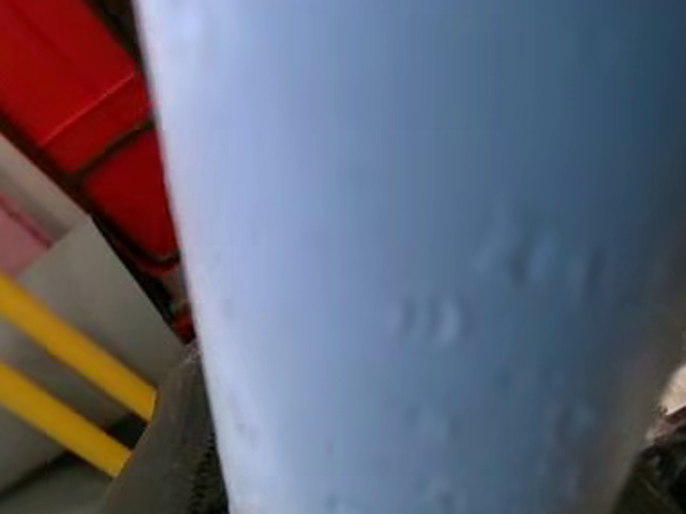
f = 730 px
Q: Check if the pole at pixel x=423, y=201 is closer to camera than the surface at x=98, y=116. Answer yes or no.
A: Yes.
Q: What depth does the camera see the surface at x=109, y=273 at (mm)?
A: Estimated at 896 millimetres.
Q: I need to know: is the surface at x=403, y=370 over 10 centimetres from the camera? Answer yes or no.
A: No.
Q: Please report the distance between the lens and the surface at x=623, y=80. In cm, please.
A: Close to 4.5 centimetres.
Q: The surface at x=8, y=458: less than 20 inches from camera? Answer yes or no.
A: No.
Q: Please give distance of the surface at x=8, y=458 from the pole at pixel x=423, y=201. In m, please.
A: Just about 0.949 metres.
